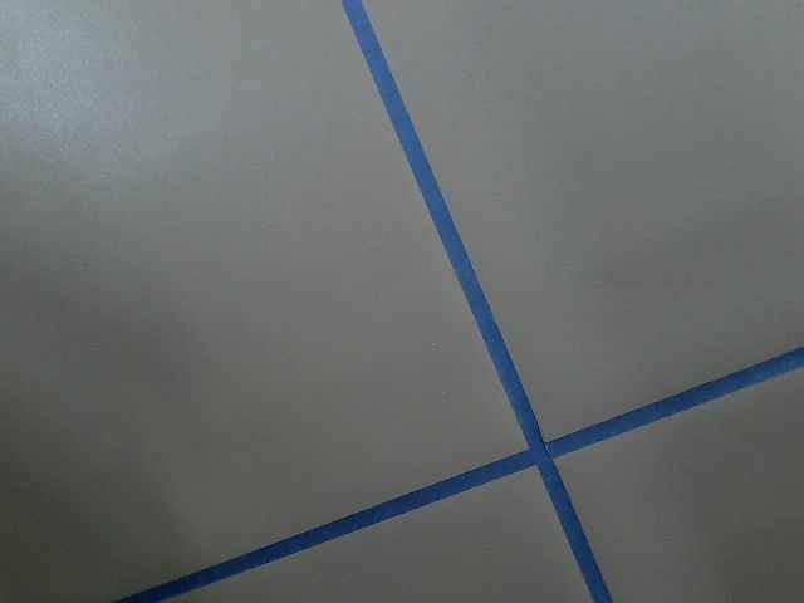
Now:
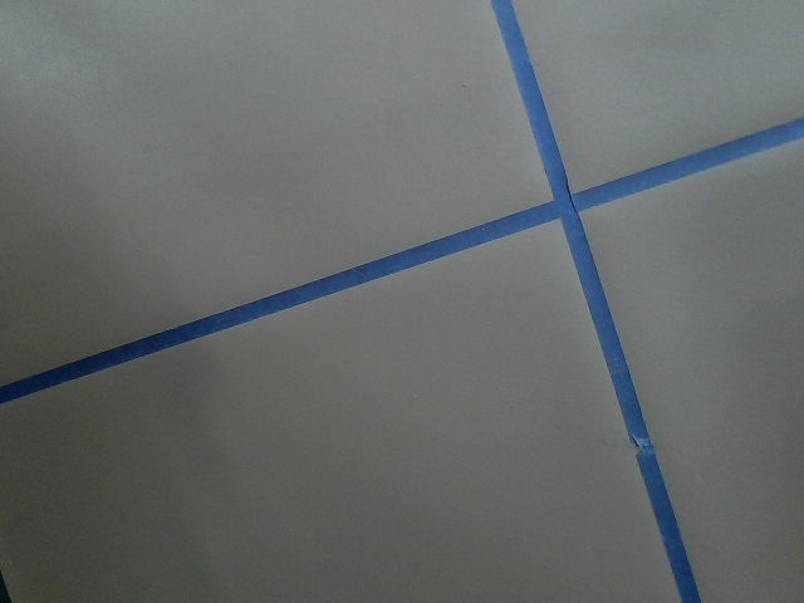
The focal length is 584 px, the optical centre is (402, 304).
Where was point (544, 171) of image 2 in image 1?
[517, 422]
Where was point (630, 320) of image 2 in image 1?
[610, 557]
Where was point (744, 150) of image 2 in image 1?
[708, 395]
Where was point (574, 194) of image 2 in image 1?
[547, 442]
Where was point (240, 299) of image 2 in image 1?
[235, 551]
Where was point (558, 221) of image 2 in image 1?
[534, 468]
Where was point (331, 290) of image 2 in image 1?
[321, 540]
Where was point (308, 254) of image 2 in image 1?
[296, 507]
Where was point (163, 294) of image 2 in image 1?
[161, 549]
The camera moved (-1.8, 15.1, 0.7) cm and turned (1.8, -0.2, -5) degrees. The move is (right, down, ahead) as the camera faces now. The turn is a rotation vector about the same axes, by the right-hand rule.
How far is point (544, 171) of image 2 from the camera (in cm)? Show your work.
In image 1: (517, 422)
Lens distortion: small
Without the rotation = (517, 422) rotated by (-1.8, 0.2, 5) degrees = (508, 451)
Parallax in y = 451 - 171 = 280 px
Pixels from centre = 451 - 304 = 147 px
Depth = (focal length * move down - pixels from centre * move ahead) / parallax = (584 * 15.1 - 147 * 0.7) / 280 = (8818.4 - 102.9) / 280 = 8715.5 / 280 = 31.1 cm
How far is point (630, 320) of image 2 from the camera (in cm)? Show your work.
In image 1: (610, 557)
Lens distortion: small
Without the rotation = (610, 557) rotated by (-1.8, 0.2, 5) degrees = (591, 597)
Parallax in y = 597 - 320 = 277 px
Pixels from centre = 597 - 304 = 293 px
Depth = (focal length * move down - pixels from centre * move ahead) / parallax = (584 * 15.1 - 293 * 0.7) / 277 = (8818.4 - 205.1) / 277 = 8613.3 / 277 = 31.1 cm
